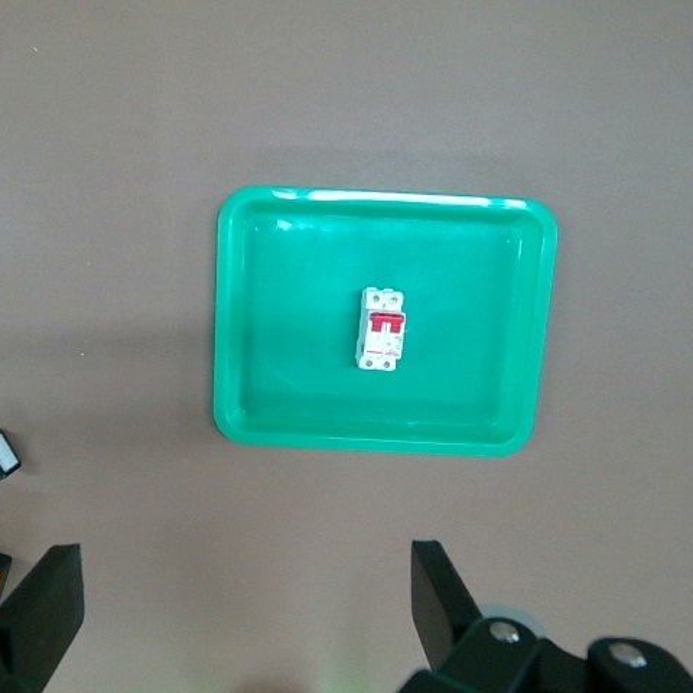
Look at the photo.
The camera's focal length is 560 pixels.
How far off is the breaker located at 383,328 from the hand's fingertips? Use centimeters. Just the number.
38.3
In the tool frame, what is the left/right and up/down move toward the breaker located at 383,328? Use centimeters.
10.7 right, 3.7 up
